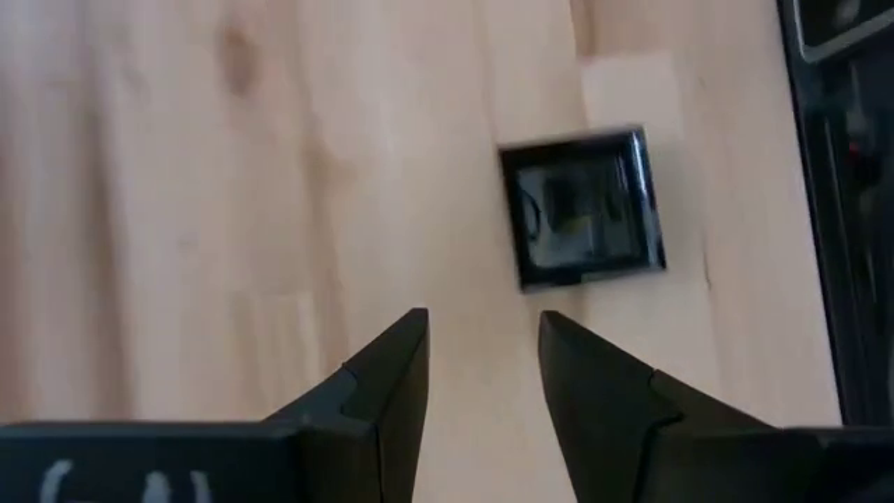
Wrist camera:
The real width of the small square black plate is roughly 2.5 inches.
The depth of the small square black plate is 7.9 inches.
